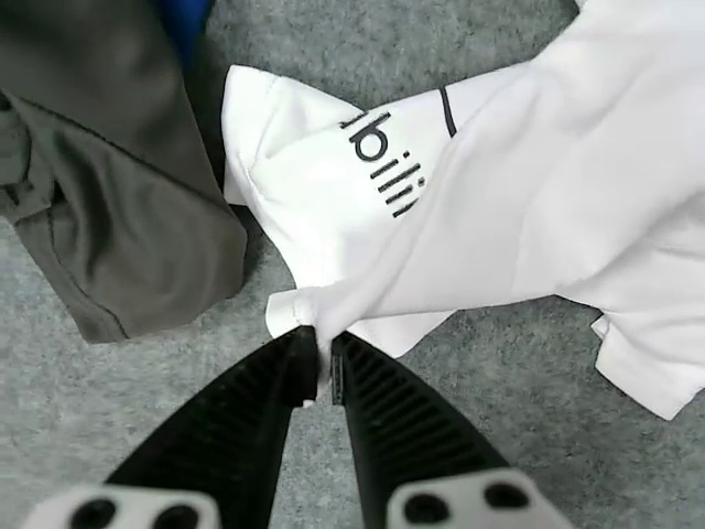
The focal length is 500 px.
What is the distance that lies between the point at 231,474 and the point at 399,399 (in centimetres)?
3.7

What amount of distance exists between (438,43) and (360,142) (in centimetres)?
5.8

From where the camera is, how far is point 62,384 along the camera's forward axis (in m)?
0.26

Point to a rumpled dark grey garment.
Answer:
(111,198)

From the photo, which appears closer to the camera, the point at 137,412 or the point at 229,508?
the point at 229,508

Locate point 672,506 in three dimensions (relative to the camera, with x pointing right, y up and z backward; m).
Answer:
(0.169, -0.125, -0.252)

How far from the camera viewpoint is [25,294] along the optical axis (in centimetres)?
24.6

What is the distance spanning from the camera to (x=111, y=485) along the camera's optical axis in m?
0.08

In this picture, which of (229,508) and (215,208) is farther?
(215,208)

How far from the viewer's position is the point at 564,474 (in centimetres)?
24.8

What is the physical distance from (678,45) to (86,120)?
205 millimetres

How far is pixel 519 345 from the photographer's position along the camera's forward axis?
0.24 metres

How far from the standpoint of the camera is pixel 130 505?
7.3 cm

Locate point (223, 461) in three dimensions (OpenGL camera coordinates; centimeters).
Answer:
(-2.0, -3.4, -8.6)

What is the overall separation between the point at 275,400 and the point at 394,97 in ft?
0.50

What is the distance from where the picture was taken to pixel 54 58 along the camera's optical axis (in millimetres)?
176

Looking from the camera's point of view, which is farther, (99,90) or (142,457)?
(99,90)

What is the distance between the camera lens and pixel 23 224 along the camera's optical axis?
201 millimetres
